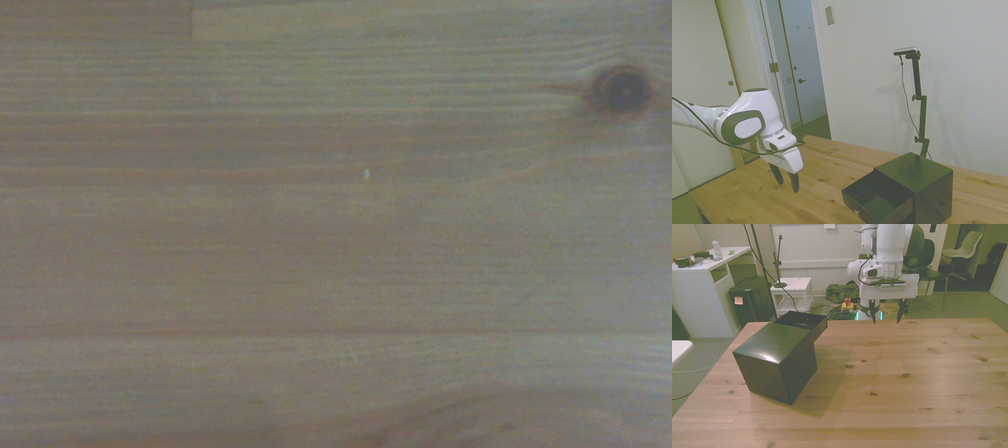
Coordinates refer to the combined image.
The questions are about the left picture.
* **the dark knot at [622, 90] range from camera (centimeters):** 25
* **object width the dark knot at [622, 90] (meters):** 0.02
